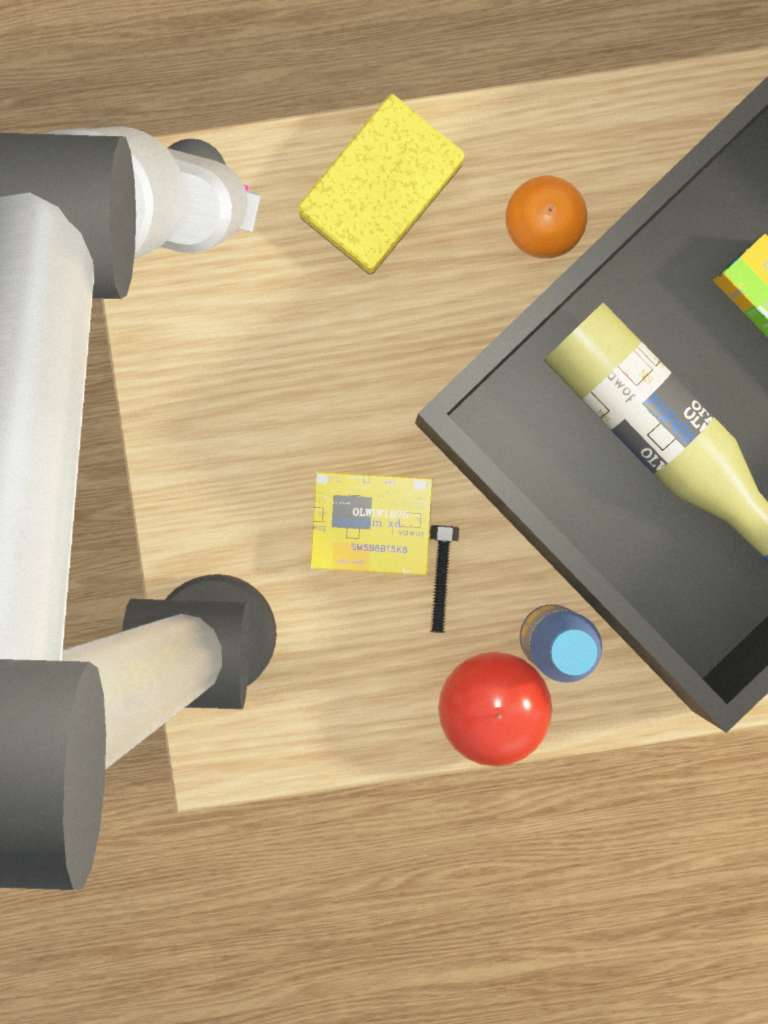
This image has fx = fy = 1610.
In camera coordinates, the bottle near column 561, row 643 has a depth of 1064 millimetres.
Out of point column 214, row 693 and the box near column 371, row 523, closest to the camera is point column 214, row 693.
The depth at the sponge near column 380, row 184 is 1175 millimetres.
The image puts the bolt near column 442, row 571 at a depth of 1195 millimetres.
The box near column 371, row 523 lies at a distance from point column 517, row 773 of about 789 millimetres.
The depth at point column 475, row 90 is 1210 millimetres.
